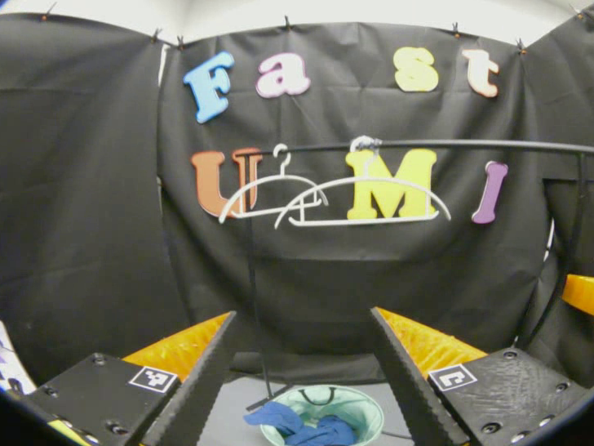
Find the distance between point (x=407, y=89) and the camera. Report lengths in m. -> about 0.78 metres
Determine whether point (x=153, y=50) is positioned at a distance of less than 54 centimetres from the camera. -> nope
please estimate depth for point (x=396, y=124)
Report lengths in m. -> about 0.81 metres
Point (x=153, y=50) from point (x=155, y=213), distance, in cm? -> about 87 centimetres
